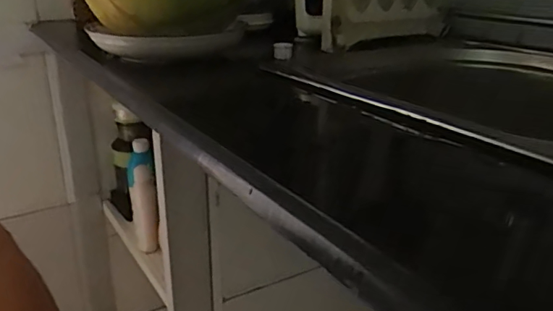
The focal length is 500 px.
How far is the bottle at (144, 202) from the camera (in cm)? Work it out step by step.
Opposite edges: (137, 138), (148, 252)
Actual size: about 21.9 cm
Size in pixels = sqrt((148 - 137)^2 + (252 - 138)^2) = 115 px
Distance = focal length * actual size / size in pixels = 500 * 21.9 / 115 = 95.2 cm
